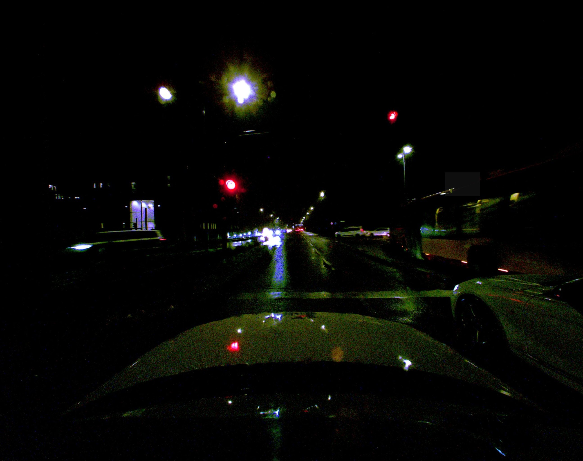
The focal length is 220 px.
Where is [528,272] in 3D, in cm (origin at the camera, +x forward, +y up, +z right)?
(293, -57, 313)

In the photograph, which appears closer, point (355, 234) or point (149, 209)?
point (149, 209)

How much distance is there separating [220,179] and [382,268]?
7.24 meters

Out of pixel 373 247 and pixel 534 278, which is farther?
pixel 373 247

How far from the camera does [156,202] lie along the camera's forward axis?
4264 centimetres

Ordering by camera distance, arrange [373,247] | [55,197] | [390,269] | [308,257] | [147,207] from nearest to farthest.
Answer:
1. [55,197]
2. [390,269]
3. [308,257]
4. [373,247]
5. [147,207]

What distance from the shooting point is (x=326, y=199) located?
5858 centimetres

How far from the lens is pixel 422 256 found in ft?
30.9

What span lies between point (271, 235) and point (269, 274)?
42877mm

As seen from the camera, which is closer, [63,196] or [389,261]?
[63,196]

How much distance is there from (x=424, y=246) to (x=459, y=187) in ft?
9.84

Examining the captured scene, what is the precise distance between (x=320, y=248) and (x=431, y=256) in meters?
9.39

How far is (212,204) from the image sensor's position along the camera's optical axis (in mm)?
62002

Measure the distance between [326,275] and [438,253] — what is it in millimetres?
4393

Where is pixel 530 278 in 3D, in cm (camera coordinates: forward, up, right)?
(246, -55, 265)

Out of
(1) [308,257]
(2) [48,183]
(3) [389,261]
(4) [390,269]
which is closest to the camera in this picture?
(2) [48,183]

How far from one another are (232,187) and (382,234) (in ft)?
102

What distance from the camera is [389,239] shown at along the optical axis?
1984cm

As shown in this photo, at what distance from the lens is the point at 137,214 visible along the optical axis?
91.9ft

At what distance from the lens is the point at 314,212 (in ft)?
228

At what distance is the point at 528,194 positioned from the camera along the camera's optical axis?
4606 millimetres

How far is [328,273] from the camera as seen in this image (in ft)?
25.1

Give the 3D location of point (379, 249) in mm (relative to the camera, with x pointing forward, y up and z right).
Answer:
(15235, -1410, 5853)
